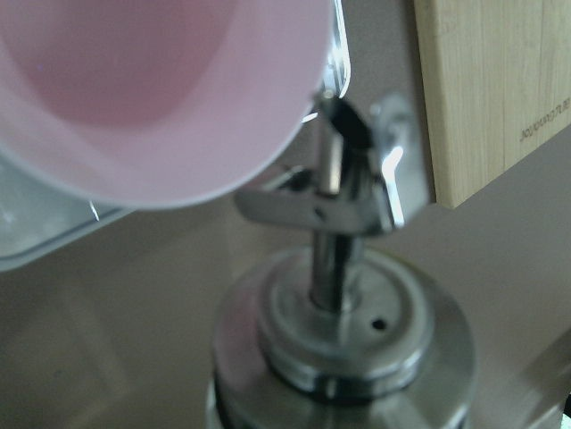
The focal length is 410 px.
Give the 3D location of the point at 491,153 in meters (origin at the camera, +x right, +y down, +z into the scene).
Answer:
(0.163, -0.048, 0.329)

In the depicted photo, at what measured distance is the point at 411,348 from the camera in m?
0.119

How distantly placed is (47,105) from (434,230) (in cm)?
31.0

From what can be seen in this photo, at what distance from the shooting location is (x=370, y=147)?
99 mm

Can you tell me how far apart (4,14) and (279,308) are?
12.5 cm

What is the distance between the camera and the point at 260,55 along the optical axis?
0.110 metres

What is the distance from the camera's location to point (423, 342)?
0.400 feet

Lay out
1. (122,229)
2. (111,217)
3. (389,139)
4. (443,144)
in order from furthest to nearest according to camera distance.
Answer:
(443,144) > (122,229) > (111,217) > (389,139)

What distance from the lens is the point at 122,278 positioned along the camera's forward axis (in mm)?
221

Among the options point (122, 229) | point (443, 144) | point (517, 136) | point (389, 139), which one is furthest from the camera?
point (517, 136)

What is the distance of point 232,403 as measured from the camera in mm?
119

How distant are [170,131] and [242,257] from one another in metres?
0.148

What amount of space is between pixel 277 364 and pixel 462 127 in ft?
0.805

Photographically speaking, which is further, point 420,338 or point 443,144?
point 443,144

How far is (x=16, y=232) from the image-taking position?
6.02 inches

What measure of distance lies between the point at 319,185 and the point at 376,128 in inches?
0.76

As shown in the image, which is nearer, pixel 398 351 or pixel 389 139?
pixel 389 139

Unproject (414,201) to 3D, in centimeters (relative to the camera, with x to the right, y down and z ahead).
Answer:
(3.5, -0.3, 11.4)

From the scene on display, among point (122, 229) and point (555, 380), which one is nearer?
point (122, 229)

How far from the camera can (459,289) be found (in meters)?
0.413

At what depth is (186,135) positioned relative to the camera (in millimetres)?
115

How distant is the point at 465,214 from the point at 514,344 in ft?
0.916

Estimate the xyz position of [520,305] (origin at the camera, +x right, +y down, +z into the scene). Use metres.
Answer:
(0.287, 0.113, 0.506)
